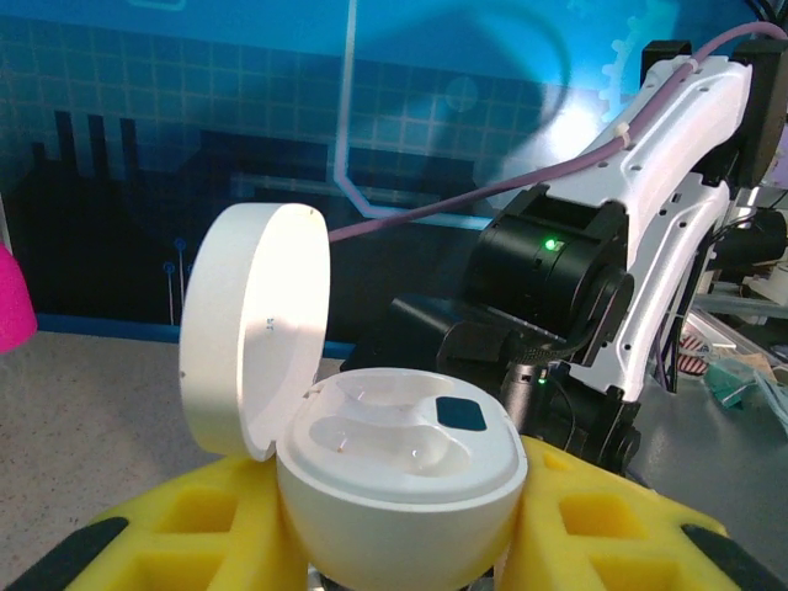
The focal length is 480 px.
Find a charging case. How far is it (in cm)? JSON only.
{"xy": [394, 494], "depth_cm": 6.0}
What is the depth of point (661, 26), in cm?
60.8
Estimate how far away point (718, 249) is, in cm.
73.9
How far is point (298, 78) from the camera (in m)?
0.62
